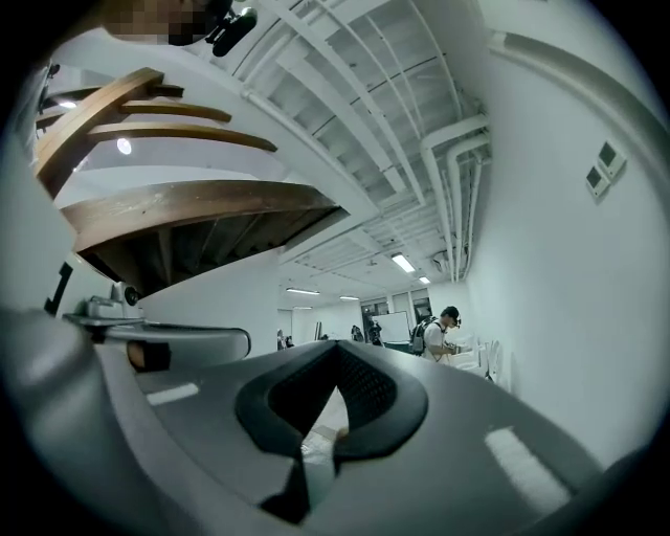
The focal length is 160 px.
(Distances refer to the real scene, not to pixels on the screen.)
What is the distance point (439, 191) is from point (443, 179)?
0.337ft

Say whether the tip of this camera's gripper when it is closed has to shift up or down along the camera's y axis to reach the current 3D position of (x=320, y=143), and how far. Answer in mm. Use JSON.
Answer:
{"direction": "up", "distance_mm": 954}

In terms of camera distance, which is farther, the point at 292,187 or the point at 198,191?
the point at 292,187

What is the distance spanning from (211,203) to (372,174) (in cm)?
132.4

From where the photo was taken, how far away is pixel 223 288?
1.483 metres

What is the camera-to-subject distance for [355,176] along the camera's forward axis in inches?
54.24

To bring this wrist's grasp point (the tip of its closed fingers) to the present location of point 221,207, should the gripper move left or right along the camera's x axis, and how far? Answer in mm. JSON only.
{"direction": "left", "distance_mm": 506}

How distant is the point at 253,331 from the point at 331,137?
6.844 ft

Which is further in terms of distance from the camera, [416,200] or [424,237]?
[424,237]

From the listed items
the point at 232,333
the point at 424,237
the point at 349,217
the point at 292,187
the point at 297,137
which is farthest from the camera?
the point at 424,237

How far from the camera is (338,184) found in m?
1.202

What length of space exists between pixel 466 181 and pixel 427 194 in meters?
0.453

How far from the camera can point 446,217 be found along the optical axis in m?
1.438

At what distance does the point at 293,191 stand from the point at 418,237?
7.182ft

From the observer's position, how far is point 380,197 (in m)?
1.474

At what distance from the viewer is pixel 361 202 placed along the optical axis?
141.6 cm

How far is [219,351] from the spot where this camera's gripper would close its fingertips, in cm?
7.2

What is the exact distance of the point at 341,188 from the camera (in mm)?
1244

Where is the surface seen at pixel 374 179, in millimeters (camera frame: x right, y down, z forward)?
(346, -821, 1418)

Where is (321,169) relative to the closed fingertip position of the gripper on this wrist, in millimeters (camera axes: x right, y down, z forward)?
(-116, -741, 940)

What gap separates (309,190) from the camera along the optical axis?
114.3cm

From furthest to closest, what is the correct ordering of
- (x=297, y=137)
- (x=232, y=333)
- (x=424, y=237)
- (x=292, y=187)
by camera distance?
(x=424, y=237)
(x=292, y=187)
(x=297, y=137)
(x=232, y=333)

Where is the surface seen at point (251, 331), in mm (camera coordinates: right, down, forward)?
(-1014, 792, 1622)

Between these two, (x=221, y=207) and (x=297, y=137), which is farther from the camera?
(x=297, y=137)

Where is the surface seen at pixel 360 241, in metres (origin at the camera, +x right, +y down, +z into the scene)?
(0.302, -0.307, 2.152)

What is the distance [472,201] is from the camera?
1169mm

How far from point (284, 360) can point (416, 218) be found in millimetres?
2299
